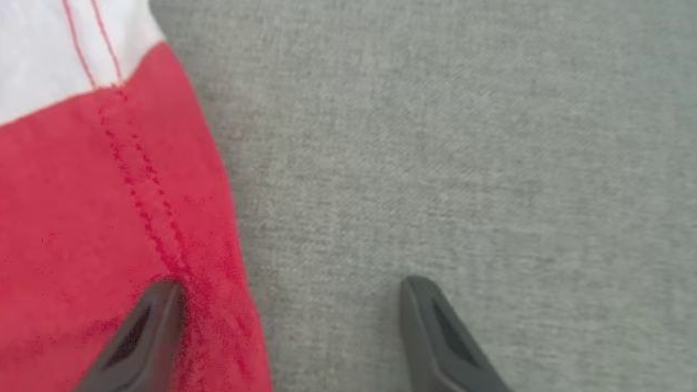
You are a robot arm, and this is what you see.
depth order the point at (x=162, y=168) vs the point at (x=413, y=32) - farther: point at (x=413, y=32)
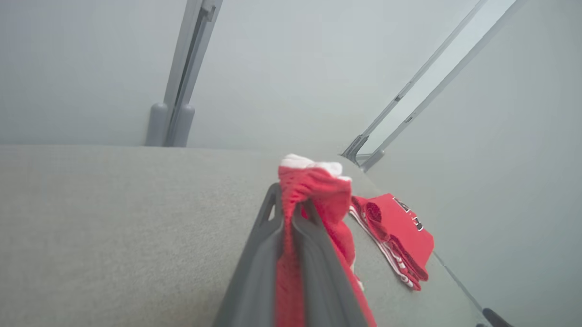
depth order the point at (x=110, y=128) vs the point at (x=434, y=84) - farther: point at (x=434, y=84)
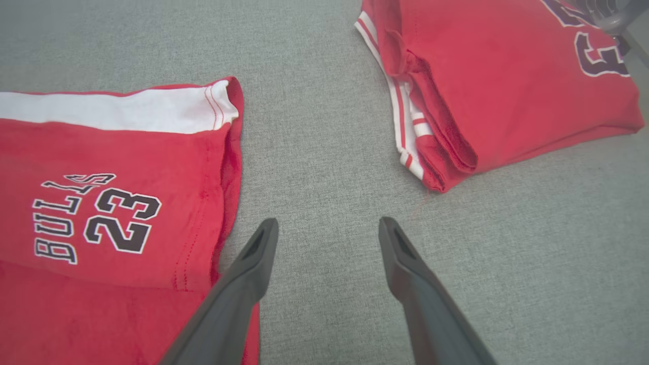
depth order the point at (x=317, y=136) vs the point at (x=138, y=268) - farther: point at (x=317, y=136)
